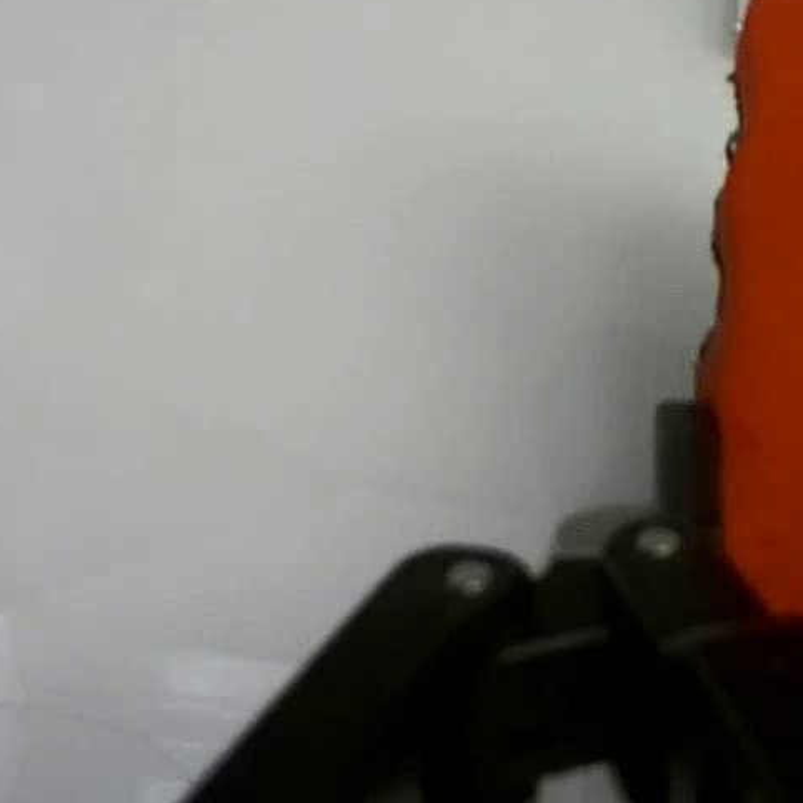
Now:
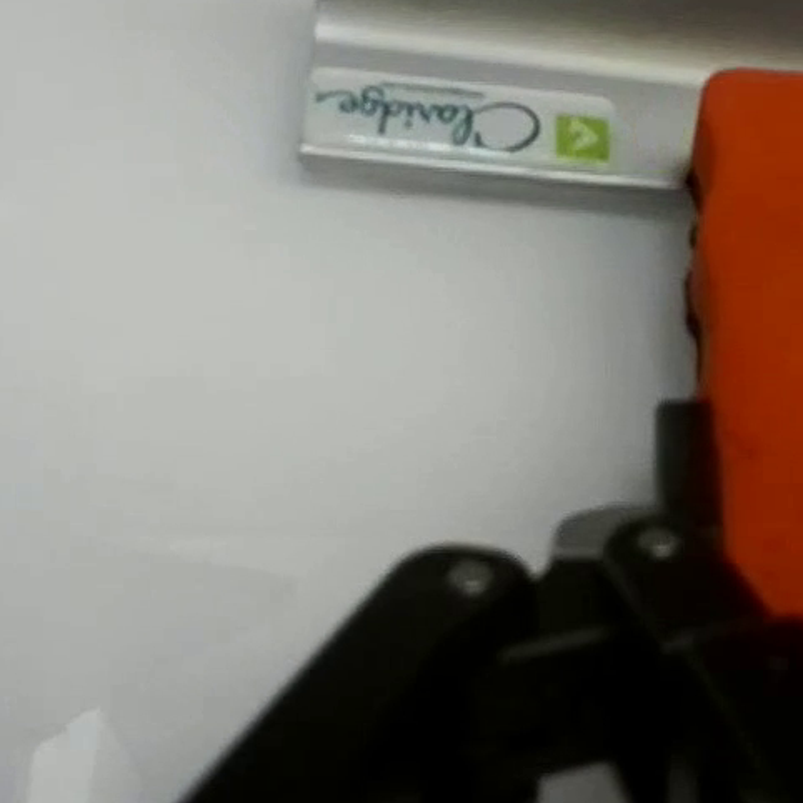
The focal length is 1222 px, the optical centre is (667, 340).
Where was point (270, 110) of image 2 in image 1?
[677, 1]
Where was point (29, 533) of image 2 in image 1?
[510, 282]
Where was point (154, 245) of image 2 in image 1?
[594, 87]
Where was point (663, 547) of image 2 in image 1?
on the gripper
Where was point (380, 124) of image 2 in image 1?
hidden
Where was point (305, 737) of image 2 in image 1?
on the gripper
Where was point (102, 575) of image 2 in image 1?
[562, 323]
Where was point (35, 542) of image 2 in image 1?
[514, 289]
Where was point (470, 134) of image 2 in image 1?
out of view
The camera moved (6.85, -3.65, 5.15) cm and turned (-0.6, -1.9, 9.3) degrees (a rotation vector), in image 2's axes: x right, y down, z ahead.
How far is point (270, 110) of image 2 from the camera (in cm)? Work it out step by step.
Match in image 1: (677, 1)
Lens distortion: small
Without the rotation = (677, 1) rotated by (0.6, 1.9, -9.3) degrees = (661, -13)
Disparity in x = 661 - 270 = 391 px
Pixels from centre = 661 - 667 = -6 px
Depth = (focal length * move right - pixels from centre * move ahead) / disparity = (1222 * 6.85 - (-6) * 5.15) / 391 = (8370.7 - (-30.9)) / 391 = 8401.6 / 391 = 21.5 cm
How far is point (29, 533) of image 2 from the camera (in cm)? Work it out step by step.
Match in image 1: (510, 282)
Lens distortion: small
Without the rotation = (510, 282) rotated by (0.6, 1.9, -9.3) degrees = (542, 292)
Disparity in x = 542 - 29 = 513 px
Pixels from centre = 542 - 667 = -125 px
Depth = (focal length * move right - pixels from centre * move ahead) / disparity = (1222 * 6.85 - (-125) * 5.15) / 513 = (8370.7 - (-643.75)) / 513 = 9014.45 / 513 = 17.6 cm
